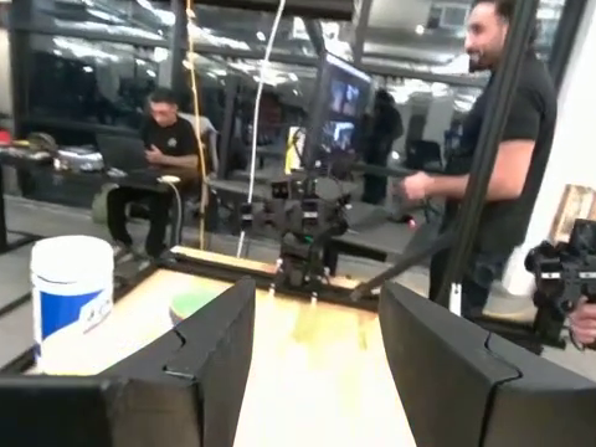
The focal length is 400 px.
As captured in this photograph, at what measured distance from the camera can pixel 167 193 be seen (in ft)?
7.82

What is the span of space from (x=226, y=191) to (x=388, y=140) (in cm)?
227.5

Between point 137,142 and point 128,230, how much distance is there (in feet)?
2.76

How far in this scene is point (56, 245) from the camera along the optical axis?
1.861ft

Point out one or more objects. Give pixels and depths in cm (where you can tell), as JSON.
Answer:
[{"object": "table", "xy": [312, 312], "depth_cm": 95.4}, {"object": "person stands", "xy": [501, 149]}]

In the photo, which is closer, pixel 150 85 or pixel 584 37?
pixel 584 37

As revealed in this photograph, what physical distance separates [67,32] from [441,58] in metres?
3.13

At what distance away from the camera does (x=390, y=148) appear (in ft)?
11.33

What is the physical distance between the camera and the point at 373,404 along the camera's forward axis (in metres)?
0.67

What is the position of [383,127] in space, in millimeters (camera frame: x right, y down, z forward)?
(708, -806, 3413)

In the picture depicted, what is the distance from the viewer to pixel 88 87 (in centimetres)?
344.2

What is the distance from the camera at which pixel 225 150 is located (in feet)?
5.20

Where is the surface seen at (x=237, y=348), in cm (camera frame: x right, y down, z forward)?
(-1.2, 2.6, 8.1)

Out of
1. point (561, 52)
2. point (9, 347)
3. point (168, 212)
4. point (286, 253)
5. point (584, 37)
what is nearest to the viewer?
point (286, 253)

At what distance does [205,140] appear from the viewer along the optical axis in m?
3.05

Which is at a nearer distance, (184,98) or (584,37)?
(584,37)

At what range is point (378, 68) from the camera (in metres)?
3.28

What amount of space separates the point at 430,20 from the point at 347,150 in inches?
85.07
